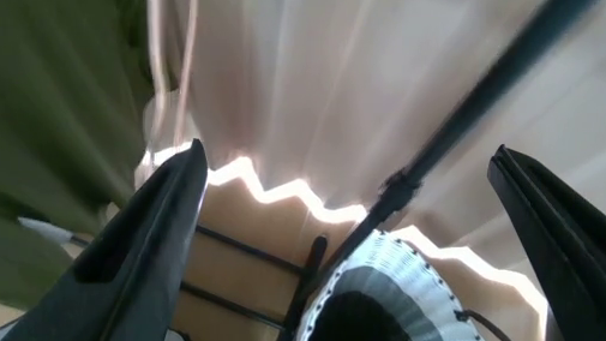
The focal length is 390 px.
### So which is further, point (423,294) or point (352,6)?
point (423,294)

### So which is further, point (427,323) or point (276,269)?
point (276,269)

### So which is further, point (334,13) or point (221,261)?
point (221,261)

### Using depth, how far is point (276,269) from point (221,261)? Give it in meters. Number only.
0.154

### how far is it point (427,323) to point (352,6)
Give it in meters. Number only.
0.664

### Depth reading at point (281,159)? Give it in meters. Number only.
1.075

